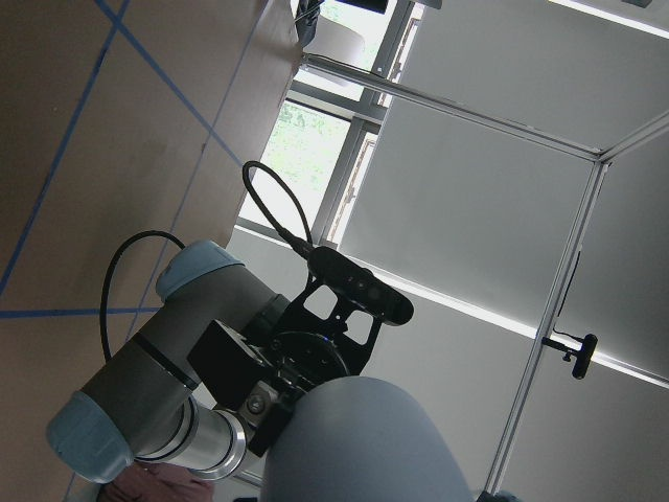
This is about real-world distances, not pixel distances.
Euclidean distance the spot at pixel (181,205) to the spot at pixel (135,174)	0.217 m.
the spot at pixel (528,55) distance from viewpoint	2.678 m.
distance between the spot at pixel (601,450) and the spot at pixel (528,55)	2.093 m.
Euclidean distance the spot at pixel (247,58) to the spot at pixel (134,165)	0.418 m.
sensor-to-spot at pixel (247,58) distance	1.055 m.
